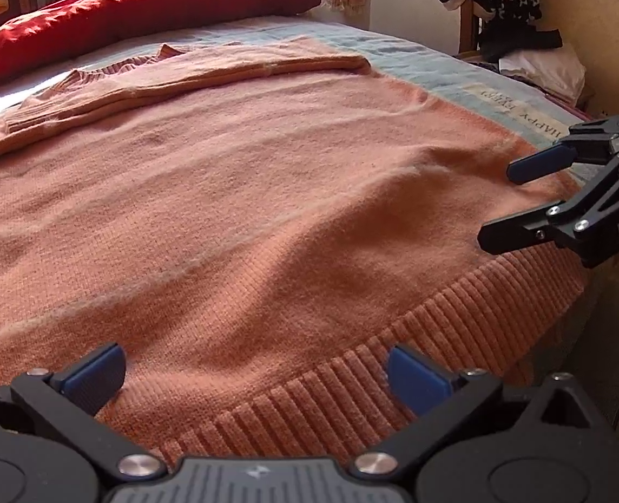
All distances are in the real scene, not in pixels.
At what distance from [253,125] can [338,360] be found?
0.680 ft

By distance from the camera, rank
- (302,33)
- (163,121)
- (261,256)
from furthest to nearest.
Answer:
1. (302,33)
2. (163,121)
3. (261,256)

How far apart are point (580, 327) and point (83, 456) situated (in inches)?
10.66

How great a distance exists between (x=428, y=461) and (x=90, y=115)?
14.15 inches

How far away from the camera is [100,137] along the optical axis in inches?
11.08

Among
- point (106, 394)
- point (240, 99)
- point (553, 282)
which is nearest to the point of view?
point (106, 394)

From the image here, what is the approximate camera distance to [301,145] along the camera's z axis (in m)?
0.28

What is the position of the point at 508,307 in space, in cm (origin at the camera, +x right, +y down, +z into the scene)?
(10.5, 2.9, 19.3)

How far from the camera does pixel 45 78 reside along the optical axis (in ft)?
1.65

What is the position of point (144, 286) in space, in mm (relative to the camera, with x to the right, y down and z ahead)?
(-74, 16, 171)

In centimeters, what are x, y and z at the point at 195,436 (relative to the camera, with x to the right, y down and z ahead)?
(-3.8, 6.3, 12.4)

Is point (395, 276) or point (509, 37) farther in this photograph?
point (509, 37)

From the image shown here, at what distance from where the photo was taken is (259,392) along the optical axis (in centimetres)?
13.8

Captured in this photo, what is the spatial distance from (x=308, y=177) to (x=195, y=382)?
14.7cm

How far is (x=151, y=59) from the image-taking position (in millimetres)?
466

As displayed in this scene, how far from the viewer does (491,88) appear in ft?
1.59

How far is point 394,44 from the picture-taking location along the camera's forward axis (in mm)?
638

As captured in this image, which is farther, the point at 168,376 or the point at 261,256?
the point at 261,256

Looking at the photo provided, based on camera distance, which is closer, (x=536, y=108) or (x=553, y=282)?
(x=553, y=282)

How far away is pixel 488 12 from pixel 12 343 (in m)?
1.44

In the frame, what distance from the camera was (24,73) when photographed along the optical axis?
54.1cm

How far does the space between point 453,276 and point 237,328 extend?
0.361 ft

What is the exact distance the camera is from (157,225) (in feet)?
0.67
